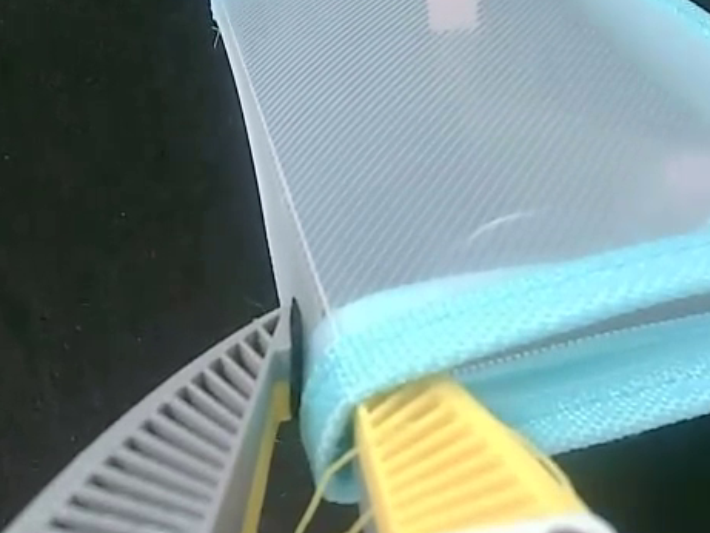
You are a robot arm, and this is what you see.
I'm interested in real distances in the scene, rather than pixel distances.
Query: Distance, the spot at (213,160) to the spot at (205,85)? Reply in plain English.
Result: The spot at (213,160) and the spot at (205,85) are 30 mm apart.
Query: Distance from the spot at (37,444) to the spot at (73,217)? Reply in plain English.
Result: Between the spot at (73,217) and the spot at (37,444), the distance is 87 mm.
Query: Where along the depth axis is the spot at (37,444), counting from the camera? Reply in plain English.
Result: From the lens, the spot at (37,444) is about 276 mm away.
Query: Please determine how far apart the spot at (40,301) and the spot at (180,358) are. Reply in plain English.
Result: The actual distance between the spot at (40,301) and the spot at (180,358) is close to 58 mm.
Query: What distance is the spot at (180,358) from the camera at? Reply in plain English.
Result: In this image, the depth of the spot at (180,358) is roughly 273 mm.
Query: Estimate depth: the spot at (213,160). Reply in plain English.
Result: The distance from the camera to the spot at (213,160) is 273 mm.
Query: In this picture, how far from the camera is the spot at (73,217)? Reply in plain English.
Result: The distance between the lens and the spot at (73,217) is 273 mm.
